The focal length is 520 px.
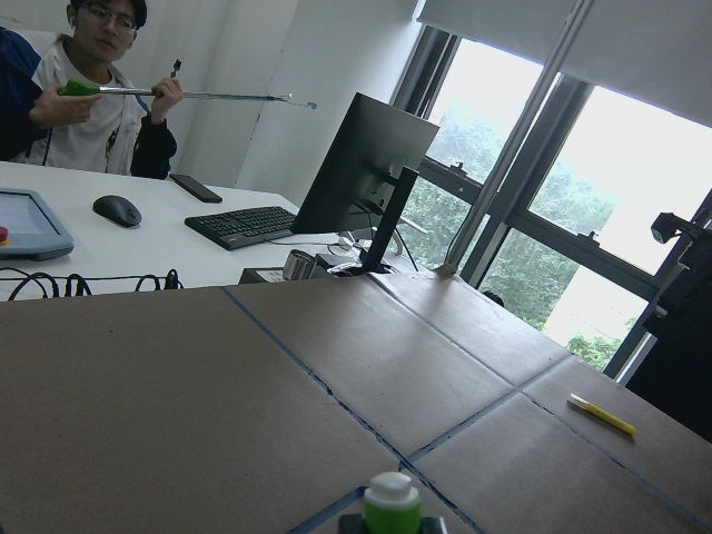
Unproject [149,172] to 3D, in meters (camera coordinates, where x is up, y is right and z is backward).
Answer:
(0.290, -0.618, -1.546)

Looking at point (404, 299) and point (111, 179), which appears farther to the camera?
point (111, 179)

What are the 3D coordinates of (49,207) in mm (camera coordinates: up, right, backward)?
(117, -577, -971)

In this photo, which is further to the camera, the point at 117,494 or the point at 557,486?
the point at 557,486

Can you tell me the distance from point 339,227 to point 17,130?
86.8cm

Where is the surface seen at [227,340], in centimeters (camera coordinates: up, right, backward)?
(-9.6, -17.4, -69.9)

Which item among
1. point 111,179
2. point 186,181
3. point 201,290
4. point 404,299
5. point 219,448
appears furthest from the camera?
point 186,181

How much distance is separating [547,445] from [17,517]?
2.297 feet

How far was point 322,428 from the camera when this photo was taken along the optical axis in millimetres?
616

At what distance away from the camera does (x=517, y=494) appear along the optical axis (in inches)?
25.92

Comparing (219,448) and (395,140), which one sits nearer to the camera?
(219,448)

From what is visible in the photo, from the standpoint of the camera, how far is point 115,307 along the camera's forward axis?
0.660 m

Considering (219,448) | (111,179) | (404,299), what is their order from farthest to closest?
(111,179), (404,299), (219,448)

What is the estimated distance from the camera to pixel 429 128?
134.5 cm

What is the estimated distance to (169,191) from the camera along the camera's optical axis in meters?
1.403

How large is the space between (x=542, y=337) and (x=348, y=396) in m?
0.746

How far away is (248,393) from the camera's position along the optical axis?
2.033ft

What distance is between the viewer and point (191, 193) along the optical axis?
146.1cm

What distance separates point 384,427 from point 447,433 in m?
0.105

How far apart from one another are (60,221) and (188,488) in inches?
26.57

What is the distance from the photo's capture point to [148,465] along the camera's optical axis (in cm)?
46.8

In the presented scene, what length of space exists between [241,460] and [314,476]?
7.8 cm

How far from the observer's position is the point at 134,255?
3.311ft
